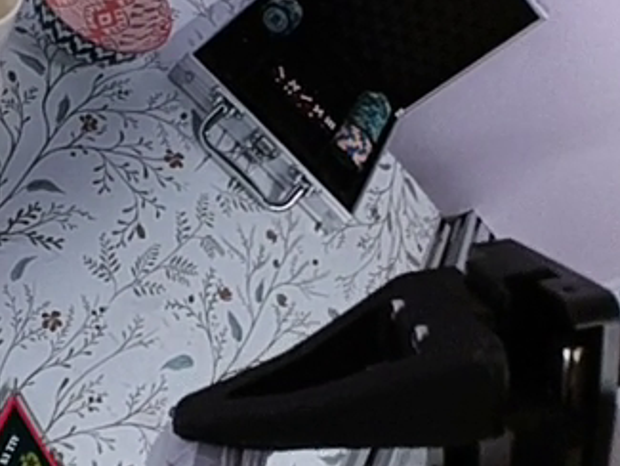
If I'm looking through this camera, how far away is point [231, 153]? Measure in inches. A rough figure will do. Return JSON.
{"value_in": 22}
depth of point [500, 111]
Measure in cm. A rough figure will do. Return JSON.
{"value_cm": 73}
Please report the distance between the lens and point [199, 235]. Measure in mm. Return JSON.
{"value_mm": 490}
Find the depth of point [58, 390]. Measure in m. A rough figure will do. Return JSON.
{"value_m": 0.36}
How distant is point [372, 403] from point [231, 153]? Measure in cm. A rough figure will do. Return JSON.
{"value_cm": 44}
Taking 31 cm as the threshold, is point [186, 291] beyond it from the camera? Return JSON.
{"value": true}
